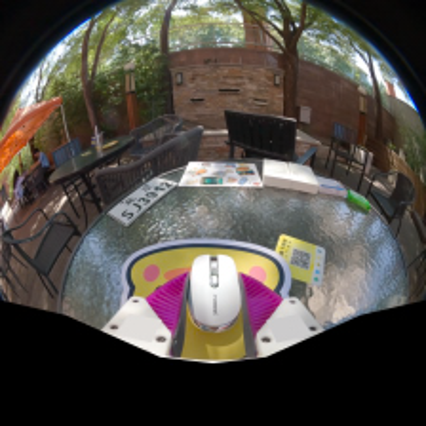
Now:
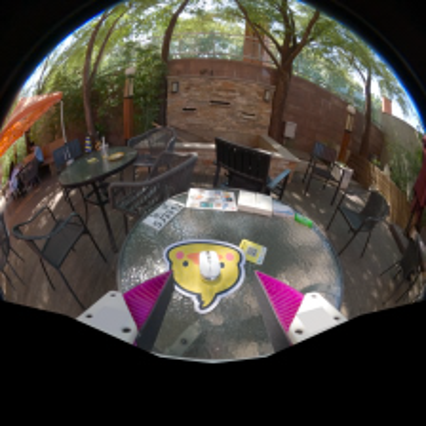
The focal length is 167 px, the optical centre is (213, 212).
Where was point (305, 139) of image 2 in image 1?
[321, 124]
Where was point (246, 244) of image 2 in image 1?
[287, 244]
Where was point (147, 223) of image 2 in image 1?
[113, 214]
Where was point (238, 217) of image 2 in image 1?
[266, 197]
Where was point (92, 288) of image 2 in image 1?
hidden
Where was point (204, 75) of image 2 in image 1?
[208, 63]
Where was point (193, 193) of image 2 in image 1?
[192, 166]
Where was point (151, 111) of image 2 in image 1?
[156, 104]
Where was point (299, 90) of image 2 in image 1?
[308, 73]
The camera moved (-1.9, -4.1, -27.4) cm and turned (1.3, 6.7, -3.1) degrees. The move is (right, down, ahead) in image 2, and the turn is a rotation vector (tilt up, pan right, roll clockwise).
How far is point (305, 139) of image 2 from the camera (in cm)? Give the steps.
Match in image 1: (321, 124)
Lens distortion: too large to triangulate
Estimated depth: about 399.9 cm
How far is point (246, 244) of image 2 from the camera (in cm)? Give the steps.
Match in image 1: (287, 244)
Lens distortion: too large to triangulate
Estimated depth: about 54.1 cm
